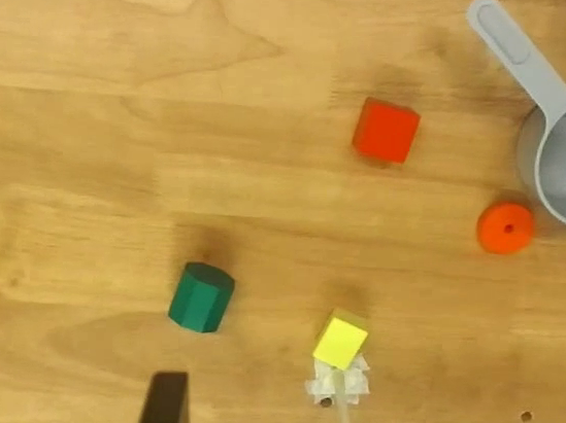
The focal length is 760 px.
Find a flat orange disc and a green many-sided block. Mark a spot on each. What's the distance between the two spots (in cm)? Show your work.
Flat orange disc: at (504, 228), depth ≈ 53.0 cm
Green many-sided block: at (201, 297), depth ≈ 51.8 cm
Difference across the image ≈ 21.7 cm
Depth difference = 53.0 - 51.8 = 1.2 cm
Total distance = √(difference across the image² + depth difference²) = √(21.7² + 1.2²) = 21.7 cm
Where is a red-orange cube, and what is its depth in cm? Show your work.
Pixel: (385, 131)
Opposite edges: (375, 163), (393, 104)
Span in the image = √((393 - 375)² + (163 - 104)²) = 62 px
Real span ≈ 3.8 cm
Distance = focal length × real span / span in the image = 760 × 3.8 / 62 = 46.6 cm
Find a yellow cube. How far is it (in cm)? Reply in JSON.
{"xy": [340, 339], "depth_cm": 53.8}
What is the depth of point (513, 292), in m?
0.56
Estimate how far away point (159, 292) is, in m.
0.56
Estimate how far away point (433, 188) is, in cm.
52.9
